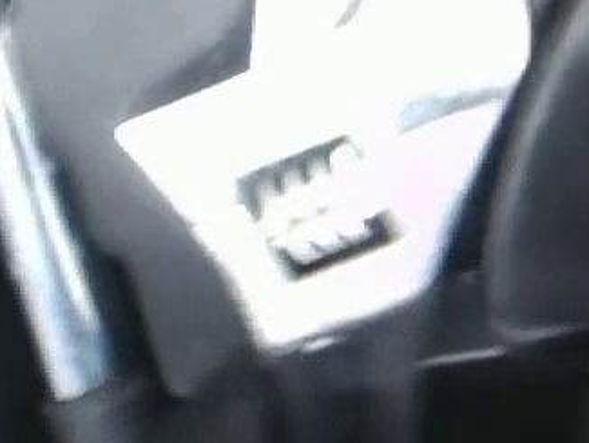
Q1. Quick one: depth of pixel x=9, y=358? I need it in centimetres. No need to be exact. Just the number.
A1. 14

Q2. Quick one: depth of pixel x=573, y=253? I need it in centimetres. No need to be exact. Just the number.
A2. 10

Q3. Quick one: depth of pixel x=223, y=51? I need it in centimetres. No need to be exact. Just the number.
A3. 11

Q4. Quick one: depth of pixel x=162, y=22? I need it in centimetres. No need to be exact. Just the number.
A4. 12

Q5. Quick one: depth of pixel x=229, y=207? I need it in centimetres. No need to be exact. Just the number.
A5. 11

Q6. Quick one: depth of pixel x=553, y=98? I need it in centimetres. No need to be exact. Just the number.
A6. 10

